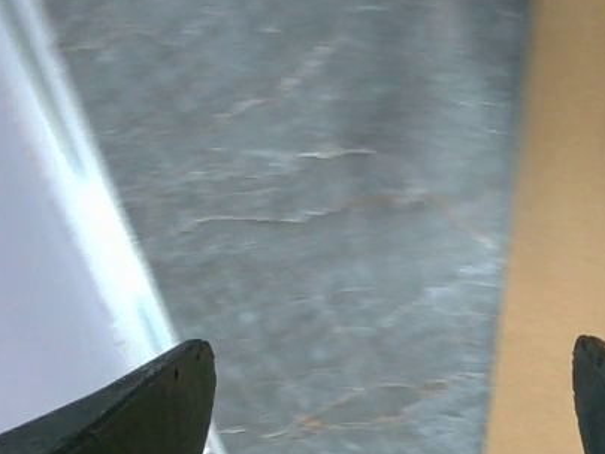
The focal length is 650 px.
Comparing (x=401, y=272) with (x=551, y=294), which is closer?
(x=551, y=294)

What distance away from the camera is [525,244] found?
0.202m

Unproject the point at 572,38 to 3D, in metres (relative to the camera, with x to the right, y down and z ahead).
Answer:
(0.074, -0.052, 0.171)

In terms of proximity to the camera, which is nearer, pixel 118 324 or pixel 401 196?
pixel 401 196

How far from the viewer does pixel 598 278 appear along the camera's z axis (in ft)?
0.642

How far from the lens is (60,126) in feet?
0.923

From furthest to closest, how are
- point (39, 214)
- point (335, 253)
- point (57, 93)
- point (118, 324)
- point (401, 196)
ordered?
point (118, 324), point (39, 214), point (57, 93), point (335, 253), point (401, 196)

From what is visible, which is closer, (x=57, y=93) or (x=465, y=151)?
(x=465, y=151)

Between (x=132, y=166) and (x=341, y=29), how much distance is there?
0.102m

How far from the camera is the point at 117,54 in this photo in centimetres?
23.7

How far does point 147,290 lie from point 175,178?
0.058 m

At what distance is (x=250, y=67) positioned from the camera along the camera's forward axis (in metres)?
0.217

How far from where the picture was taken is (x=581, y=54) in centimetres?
17.1

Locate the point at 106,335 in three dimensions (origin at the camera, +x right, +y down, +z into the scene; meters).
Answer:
(-0.098, 0.056, 0.345)

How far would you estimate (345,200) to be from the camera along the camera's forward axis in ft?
0.734

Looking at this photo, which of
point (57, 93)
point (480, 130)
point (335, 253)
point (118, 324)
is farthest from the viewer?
point (118, 324)

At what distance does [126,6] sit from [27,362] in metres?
0.183

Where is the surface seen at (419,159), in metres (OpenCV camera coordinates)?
(0.038, -0.022, 0.206)

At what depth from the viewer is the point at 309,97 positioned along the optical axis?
0.213m

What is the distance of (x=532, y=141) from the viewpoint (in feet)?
0.615

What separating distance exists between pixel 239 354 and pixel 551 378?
12.9 centimetres

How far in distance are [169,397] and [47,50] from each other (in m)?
0.172

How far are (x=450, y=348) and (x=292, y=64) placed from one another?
0.373 feet
